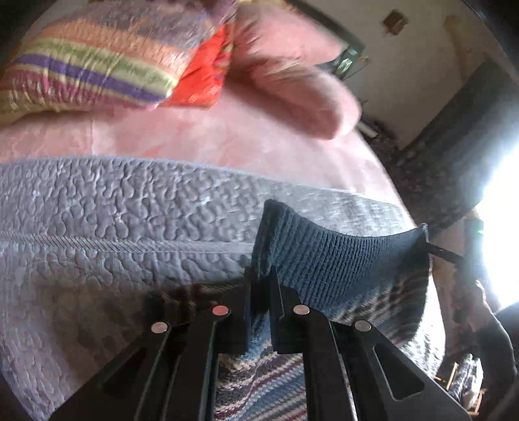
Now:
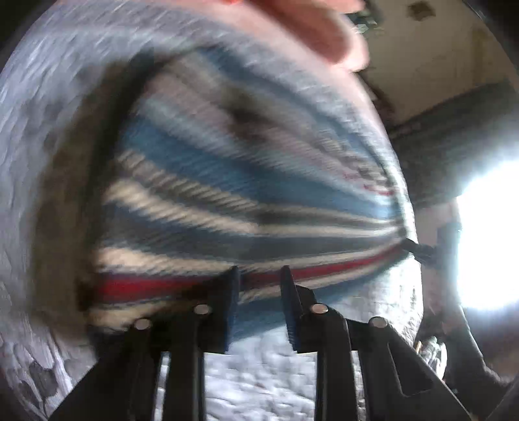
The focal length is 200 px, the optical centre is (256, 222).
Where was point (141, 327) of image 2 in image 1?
on the gripper
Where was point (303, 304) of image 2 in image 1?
on the gripper
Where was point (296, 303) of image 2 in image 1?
on the gripper
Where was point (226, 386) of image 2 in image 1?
out of view
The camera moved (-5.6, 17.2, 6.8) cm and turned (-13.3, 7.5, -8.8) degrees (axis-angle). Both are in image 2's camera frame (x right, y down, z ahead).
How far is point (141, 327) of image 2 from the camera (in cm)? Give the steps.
Match in image 1: it moves with the camera, so can't triangulate
Estimated depth ≈ 6.3 cm
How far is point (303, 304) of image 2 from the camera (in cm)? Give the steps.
Match in image 1: it moves with the camera, so can't triangulate
Estimated depth ≈ 8.1 cm
